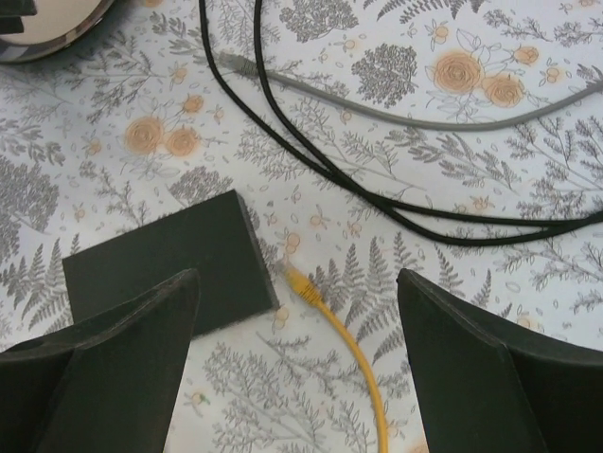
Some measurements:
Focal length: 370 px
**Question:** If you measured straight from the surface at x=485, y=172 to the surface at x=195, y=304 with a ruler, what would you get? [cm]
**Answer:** The distance is about 25.1 centimeters.

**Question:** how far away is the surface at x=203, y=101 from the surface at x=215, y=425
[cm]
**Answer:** Close to 27.9 centimeters.

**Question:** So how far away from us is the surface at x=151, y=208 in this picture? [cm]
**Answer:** Looks like 33.3 centimeters.

